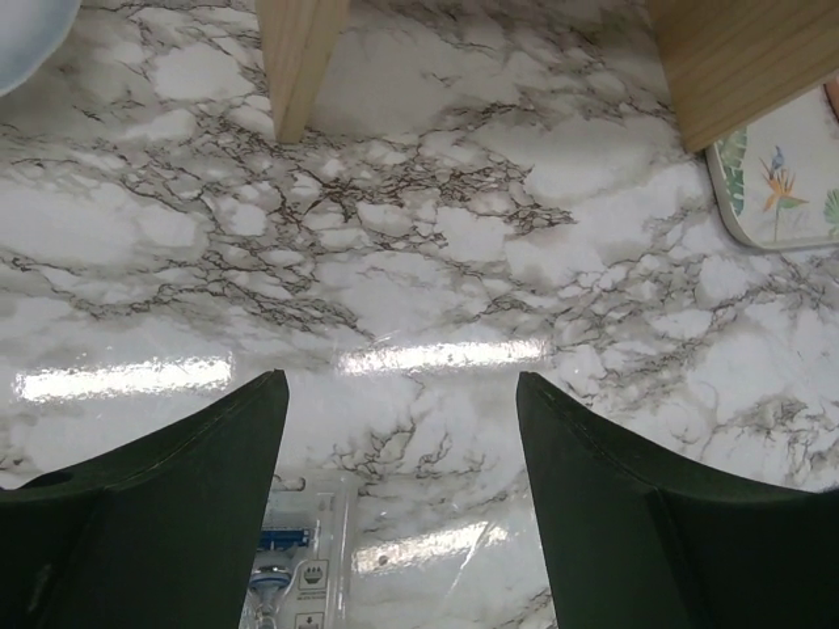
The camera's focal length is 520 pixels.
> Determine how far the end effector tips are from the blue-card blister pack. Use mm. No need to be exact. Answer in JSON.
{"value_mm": 205}
